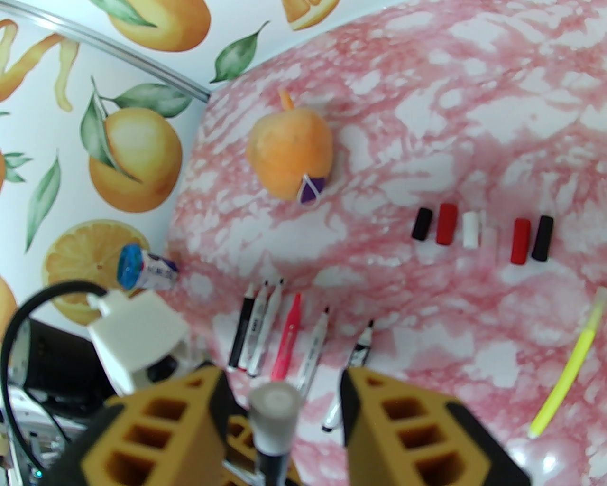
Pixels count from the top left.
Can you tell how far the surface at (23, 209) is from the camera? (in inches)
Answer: 20.9 inches
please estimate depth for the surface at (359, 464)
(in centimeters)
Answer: 6.1 centimeters
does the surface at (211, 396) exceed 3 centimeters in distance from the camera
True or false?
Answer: true
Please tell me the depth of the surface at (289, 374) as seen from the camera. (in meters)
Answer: 0.353 meters
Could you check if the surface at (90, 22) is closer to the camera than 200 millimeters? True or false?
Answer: false
